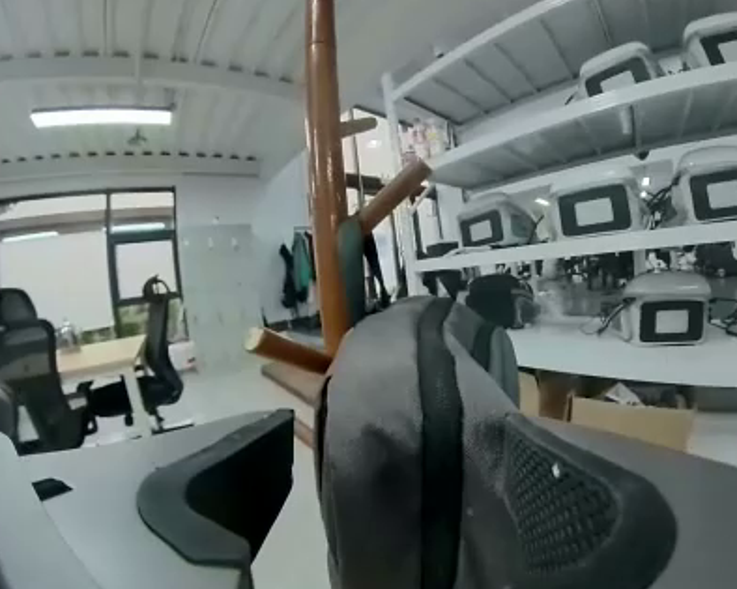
The distance from the camera to the point at (504, 70) is 0.96 metres.
The photo places the point at (236, 124) at a depth of 2.80 metres.
Checking the point at (294, 285) against the point at (457, 131), the one with less depth is the point at (457, 131).
